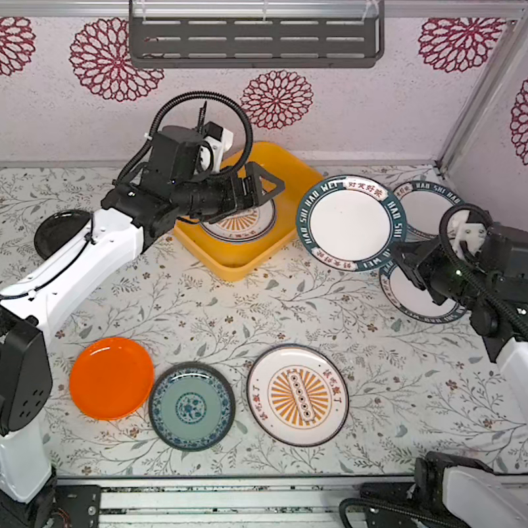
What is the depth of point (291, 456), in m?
0.81
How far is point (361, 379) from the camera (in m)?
0.90
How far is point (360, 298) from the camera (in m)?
1.00
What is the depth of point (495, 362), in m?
0.57
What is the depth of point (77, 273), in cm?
52.3
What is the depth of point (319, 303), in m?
1.00
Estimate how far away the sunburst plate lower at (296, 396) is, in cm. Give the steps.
True size ≈ 17.1 cm
Endpoints: (296, 345), (296, 446)
Size in pixels = 446 - 345 = 101 px
Focal length ≈ 490 px
Distance = focal length × true size / size in pixels = 490 × 17.1 / 101 = 83.0 cm
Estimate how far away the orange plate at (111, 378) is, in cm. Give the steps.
True size ≈ 15.5 cm
Endpoints: (91, 341), (131, 416)
Size in pixels = √((131 - 91)² + (416 - 341)²) = 85 px
Distance = focal length × true size / size in pixels = 490 × 15.5 / 85 = 89.4 cm
